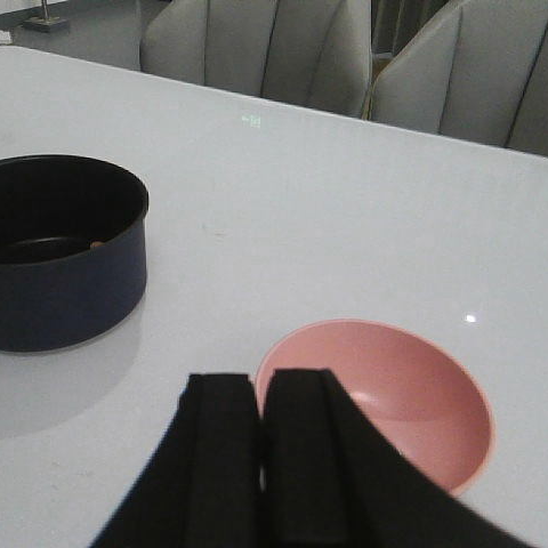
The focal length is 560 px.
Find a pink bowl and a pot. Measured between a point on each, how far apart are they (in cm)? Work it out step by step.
Pink bowl: pixel (412, 391), depth ≈ 36.9 cm
Pot: pixel (29, 242), depth ≈ 52.4 cm
Difference in the image plane ≈ 32.7 cm
Depth difference = 52.4 - 36.9 = 15.5 cm
Distance = sqrt(difference in the image plane^2 + depth difference^2) = sqrt(32.7^2 + 15.5^2) = 36.2 cm
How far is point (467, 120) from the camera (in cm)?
104.2
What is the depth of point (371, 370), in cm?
37.9
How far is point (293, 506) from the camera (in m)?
0.077
